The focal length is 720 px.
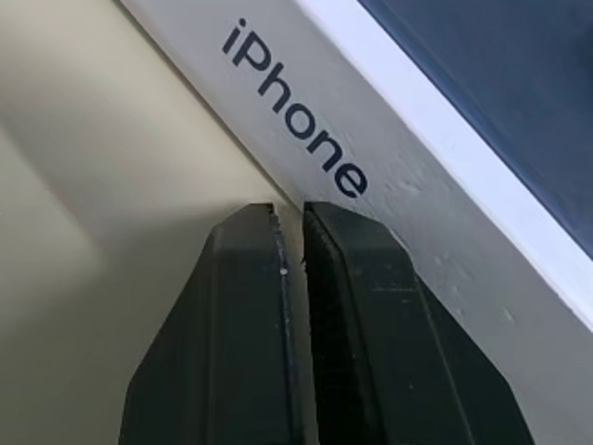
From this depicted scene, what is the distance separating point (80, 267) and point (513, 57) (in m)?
0.07

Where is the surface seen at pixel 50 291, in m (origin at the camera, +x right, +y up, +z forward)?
(-0.031, -0.009, 0.088)

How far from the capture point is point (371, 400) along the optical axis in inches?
2.50

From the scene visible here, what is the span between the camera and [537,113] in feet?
0.32

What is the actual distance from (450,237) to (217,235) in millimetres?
28

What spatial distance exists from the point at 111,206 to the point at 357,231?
34 mm

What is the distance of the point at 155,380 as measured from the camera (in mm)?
66

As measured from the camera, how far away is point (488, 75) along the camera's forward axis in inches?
3.78

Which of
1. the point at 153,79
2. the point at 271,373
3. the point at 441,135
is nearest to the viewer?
the point at 271,373

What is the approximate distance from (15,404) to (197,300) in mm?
26

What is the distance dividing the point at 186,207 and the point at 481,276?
0.136ft

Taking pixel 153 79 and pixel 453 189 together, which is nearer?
pixel 453 189

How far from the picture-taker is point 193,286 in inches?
3.08

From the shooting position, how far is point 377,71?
8.5cm

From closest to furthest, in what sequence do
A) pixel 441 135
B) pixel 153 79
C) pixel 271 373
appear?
pixel 271 373
pixel 441 135
pixel 153 79

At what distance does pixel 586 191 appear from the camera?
0.09m

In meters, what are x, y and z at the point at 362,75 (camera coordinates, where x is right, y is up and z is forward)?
(0.008, 0.017, 0.085)

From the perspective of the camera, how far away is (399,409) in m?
0.06

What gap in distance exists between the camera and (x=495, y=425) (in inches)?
2.59

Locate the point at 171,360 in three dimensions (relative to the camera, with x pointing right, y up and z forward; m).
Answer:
(-0.012, -0.013, 0.067)

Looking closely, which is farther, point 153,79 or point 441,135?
point 153,79
